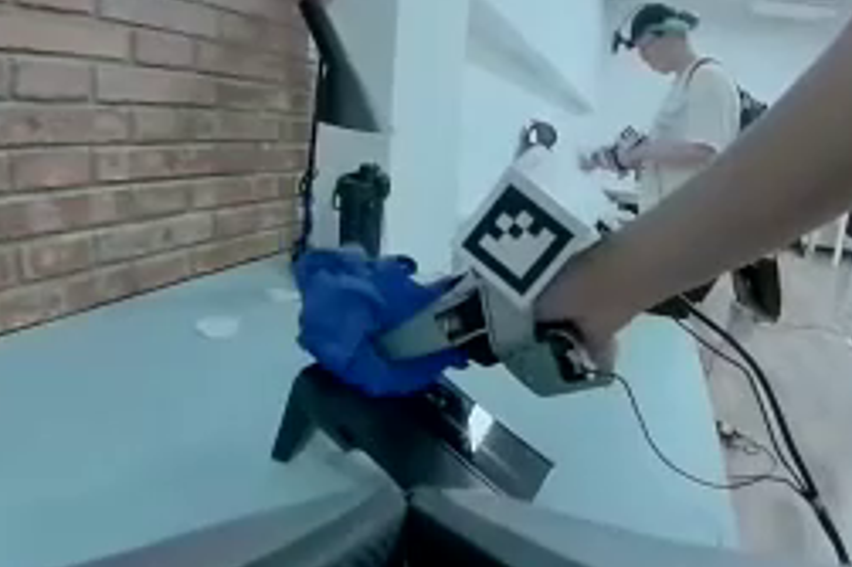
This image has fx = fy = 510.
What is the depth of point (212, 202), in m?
0.881
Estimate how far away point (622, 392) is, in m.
0.578
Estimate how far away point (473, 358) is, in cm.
38.2
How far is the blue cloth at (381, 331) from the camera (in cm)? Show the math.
Actual size ≈ 10.9 cm
Opposite edges: (381, 259), (381, 395)
Size in the image = 395 - 259 = 136 px
Distance = focal length × actual size / size in the image = 510 × 10.9 / 136 = 40.9 cm
